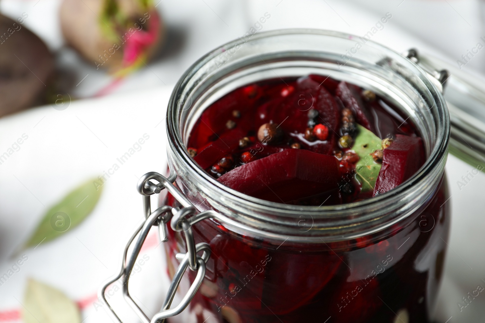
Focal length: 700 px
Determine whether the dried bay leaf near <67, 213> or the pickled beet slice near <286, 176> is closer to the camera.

The pickled beet slice is the nearer one.

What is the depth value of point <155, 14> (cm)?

Somewhere near 41.3 cm.

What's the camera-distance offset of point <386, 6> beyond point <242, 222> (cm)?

Point <386, 6> is farther by 21.3 cm.

